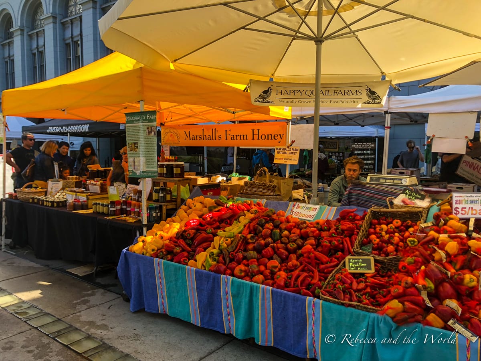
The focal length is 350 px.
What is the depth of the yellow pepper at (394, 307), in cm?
224.2
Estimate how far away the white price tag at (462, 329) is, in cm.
204.5
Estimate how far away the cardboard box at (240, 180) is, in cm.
711.7
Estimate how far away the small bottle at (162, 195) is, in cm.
480.5
